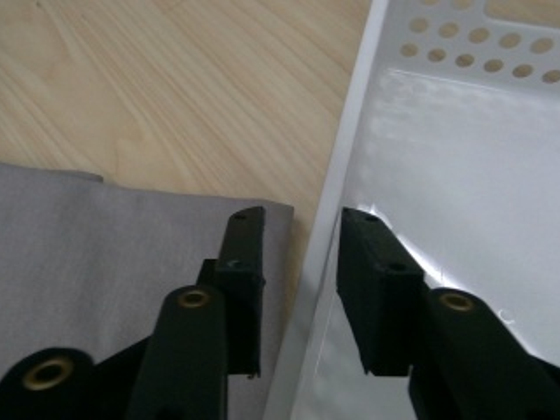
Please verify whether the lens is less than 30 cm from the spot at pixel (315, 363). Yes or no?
Yes

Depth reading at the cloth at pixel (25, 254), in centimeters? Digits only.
14.5

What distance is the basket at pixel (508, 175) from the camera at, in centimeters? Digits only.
18.5

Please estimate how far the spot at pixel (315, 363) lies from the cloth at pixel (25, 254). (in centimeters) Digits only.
12.1

